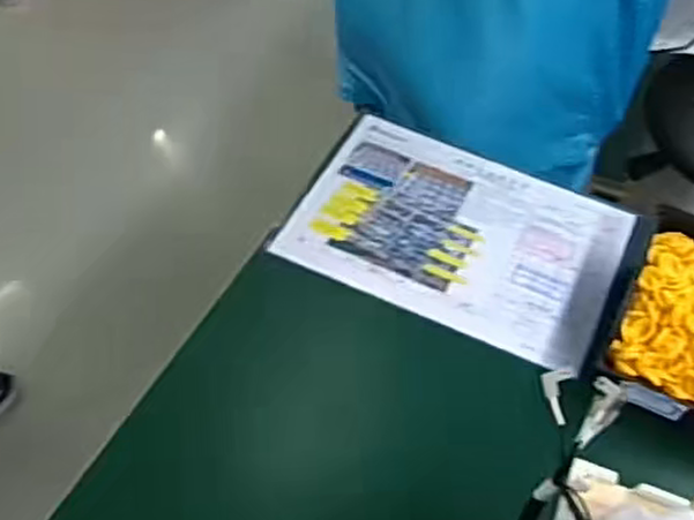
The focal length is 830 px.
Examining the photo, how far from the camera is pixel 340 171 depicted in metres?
0.822

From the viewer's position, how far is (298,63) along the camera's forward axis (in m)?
2.460

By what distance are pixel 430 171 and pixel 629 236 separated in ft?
0.673

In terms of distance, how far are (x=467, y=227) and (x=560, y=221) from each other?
3.70 inches

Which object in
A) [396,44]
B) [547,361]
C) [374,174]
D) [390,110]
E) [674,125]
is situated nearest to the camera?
[547,361]

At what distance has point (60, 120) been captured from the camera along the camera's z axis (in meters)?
2.657

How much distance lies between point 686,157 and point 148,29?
6.162 feet

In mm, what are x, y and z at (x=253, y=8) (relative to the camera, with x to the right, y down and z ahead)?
(-267, -727, 2444)

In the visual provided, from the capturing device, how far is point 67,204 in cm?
273.7

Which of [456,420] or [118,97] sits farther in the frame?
[118,97]

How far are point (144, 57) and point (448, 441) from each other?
201.1 centimetres

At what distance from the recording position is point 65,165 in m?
2.708

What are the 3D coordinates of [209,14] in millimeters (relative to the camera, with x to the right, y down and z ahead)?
(-400, -722, 2494)

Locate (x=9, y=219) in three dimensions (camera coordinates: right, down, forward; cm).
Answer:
(-106.2, -12.7, 271.9)

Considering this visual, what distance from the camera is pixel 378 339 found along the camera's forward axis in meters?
0.942

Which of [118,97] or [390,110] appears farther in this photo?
[118,97]

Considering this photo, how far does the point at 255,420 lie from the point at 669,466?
487 mm

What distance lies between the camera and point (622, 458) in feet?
2.316

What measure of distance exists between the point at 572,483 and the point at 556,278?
12.53 inches

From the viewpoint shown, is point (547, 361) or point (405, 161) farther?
point (405, 161)

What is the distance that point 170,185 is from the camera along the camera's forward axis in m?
2.717

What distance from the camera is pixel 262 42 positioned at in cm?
247.9

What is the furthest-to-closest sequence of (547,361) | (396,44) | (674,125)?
(674,125) > (396,44) > (547,361)
